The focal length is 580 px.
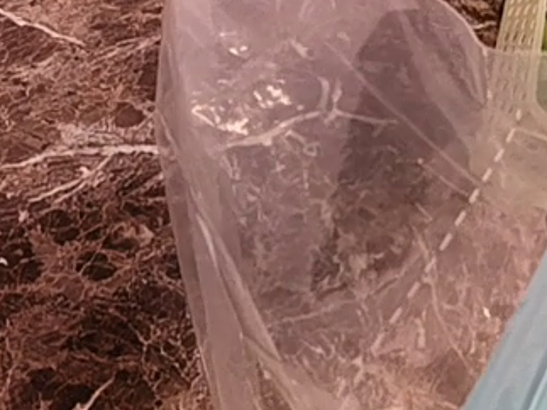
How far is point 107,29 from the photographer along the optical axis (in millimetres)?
326

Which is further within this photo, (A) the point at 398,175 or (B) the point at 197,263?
(A) the point at 398,175

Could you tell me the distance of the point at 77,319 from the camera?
0.262 meters

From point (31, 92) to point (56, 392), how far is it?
0.159 metres

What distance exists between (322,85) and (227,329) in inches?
6.13

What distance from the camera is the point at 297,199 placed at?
1.017 ft

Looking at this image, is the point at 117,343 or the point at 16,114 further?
the point at 16,114

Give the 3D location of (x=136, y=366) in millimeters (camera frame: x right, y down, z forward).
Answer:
(-65, 74, 259)

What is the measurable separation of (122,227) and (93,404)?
0.284 ft

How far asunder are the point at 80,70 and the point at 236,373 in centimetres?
18.5

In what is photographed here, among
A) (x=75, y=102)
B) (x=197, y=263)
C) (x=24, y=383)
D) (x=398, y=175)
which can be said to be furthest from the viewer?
(x=398, y=175)

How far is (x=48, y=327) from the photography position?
25.8 centimetres

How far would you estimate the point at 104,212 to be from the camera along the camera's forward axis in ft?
0.935

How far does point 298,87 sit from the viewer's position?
337mm

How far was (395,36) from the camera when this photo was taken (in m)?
0.368

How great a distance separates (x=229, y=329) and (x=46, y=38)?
0.644ft

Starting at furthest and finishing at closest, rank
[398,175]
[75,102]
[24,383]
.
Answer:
[398,175] → [75,102] → [24,383]

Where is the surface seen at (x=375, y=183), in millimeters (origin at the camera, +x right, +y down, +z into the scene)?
(57, -12, 323)

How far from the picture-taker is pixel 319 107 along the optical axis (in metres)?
0.335

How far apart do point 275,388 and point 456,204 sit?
152 mm

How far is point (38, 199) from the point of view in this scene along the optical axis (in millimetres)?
280

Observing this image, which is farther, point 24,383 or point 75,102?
point 75,102

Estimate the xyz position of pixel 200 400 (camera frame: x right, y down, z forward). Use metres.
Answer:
(-0.035, 0.090, 0.259)
